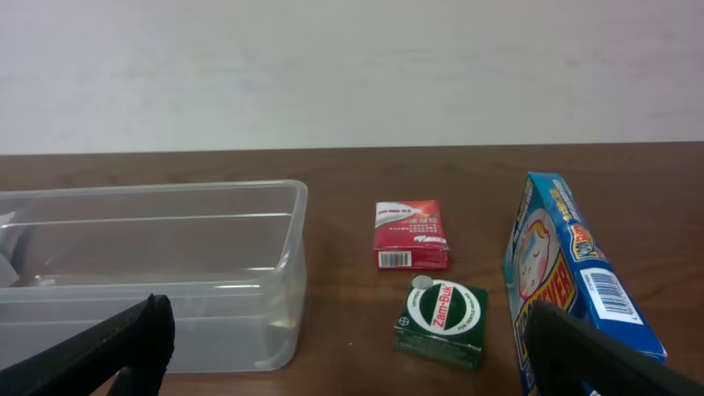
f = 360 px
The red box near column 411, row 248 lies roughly 24.3 cm from the fingertips.
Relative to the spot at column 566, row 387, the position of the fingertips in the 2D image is higher.
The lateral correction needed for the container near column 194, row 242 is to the left.
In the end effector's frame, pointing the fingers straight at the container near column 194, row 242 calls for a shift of 15.5 cm left and 11.7 cm down.
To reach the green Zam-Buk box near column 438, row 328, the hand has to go right.
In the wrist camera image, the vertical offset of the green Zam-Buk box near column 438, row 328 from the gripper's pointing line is 12.4 cm down.
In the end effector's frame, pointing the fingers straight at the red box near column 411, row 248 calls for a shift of 5.7 cm right and 10.9 cm down.
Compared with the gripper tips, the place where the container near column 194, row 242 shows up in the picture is higher.
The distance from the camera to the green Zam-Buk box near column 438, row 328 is 25.9 cm.
